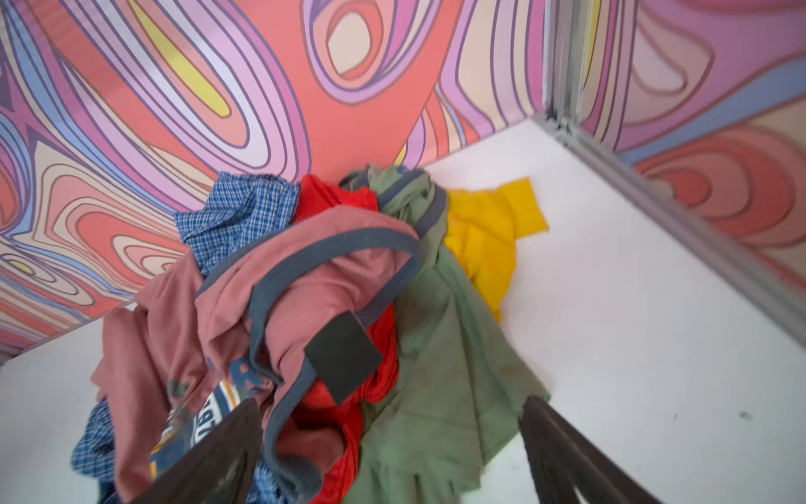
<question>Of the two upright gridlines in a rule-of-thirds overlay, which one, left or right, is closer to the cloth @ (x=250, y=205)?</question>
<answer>left</answer>
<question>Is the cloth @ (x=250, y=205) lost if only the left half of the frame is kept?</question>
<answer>no</answer>
